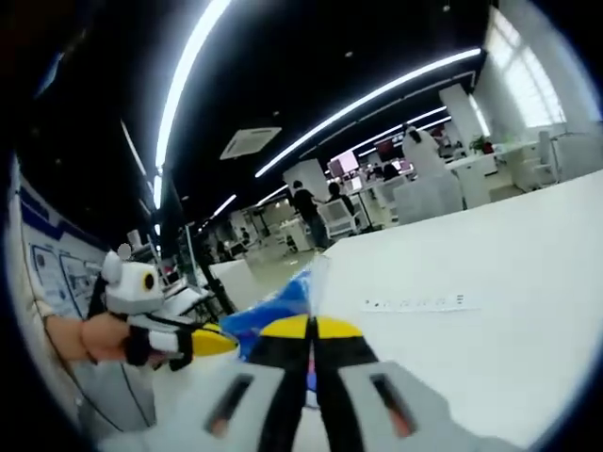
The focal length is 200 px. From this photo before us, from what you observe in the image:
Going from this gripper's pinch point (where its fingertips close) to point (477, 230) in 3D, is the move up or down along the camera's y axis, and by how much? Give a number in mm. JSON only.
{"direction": "up", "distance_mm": 54}

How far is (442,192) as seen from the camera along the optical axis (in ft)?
3.190

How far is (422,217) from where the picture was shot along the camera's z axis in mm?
1095

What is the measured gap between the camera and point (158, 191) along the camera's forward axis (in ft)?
8.936

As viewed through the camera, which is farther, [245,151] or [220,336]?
[245,151]

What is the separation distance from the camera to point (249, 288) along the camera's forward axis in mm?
2062

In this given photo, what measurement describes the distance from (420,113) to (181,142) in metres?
5.587

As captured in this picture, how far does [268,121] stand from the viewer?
2.953 meters

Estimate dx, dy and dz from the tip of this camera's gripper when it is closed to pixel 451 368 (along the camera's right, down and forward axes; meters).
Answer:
(0.192, 0.144, 0.046)

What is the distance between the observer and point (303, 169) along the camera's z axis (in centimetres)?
555.9

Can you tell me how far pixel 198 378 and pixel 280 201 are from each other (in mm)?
5301

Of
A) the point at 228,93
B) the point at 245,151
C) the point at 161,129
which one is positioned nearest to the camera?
the point at 161,129

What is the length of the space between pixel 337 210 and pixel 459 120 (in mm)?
4278

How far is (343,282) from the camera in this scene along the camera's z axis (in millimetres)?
635

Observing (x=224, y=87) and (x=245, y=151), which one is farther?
(x=245, y=151)

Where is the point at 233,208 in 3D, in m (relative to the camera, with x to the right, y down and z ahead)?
(-2.307, -0.642, 5.618)

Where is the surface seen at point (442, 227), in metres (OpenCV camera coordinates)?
(0.522, -0.010, 0.655)

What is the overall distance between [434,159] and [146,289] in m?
2.612

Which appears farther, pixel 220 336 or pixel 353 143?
pixel 353 143

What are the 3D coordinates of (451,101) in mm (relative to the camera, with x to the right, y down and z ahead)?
(3660, -3327, 3276)

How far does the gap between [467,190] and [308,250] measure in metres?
3.426

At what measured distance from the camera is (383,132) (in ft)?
15.688

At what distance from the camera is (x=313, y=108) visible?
3221 millimetres

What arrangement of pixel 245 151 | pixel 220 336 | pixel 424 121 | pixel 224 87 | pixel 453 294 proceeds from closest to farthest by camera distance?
pixel 220 336, pixel 453 294, pixel 224 87, pixel 245 151, pixel 424 121

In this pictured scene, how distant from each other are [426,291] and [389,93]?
4.736 meters

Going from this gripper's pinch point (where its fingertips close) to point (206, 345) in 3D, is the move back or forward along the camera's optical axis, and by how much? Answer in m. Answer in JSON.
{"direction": "forward", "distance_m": 0.033}

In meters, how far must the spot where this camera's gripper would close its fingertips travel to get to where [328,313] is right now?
0.406
